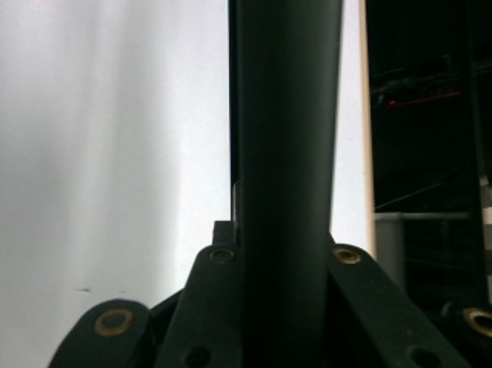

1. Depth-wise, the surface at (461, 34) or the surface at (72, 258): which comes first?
Going with the surface at (72, 258).
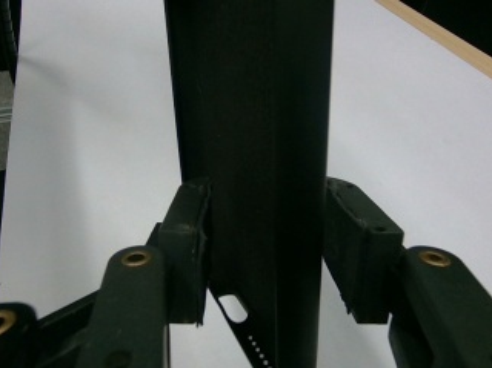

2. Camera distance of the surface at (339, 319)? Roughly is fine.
It's 186mm away.
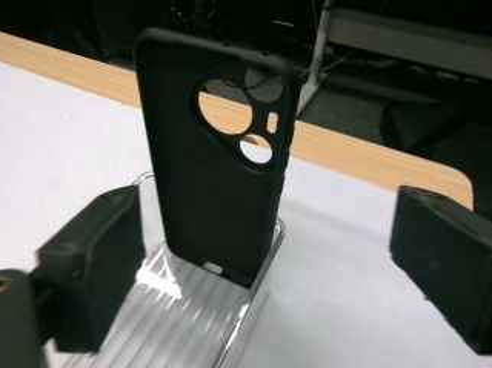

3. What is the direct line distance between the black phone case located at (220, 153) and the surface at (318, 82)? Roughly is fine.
They're about 1604mm apart.
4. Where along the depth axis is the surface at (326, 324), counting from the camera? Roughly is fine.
The camera is 225mm from the surface at (326, 324).
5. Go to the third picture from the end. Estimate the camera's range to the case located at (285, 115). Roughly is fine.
That's 43mm.
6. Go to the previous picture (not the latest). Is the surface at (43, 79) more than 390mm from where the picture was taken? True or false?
false
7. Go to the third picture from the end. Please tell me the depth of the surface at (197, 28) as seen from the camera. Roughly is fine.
Close to 216mm.
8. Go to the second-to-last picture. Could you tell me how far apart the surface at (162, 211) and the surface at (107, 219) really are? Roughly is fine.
Close to 35mm.
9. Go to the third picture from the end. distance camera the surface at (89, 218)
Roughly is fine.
The depth is 148mm.
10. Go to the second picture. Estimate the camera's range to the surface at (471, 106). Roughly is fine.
Maybe 348mm.
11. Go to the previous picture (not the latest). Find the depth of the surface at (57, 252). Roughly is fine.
194mm.
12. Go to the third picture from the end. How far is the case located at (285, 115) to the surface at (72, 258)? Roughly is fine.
132mm or so.
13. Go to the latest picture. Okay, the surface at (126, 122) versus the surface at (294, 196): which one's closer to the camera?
The surface at (294, 196), I think.
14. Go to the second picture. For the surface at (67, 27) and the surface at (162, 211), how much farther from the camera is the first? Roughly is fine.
151mm farther.
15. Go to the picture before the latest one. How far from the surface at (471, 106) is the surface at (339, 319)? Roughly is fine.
roughly 288mm
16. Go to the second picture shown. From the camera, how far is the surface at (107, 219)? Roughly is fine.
Around 212mm.
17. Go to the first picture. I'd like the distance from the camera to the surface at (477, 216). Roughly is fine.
About 959mm.
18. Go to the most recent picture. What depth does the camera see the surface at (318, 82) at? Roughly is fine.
Looks like 1655mm.
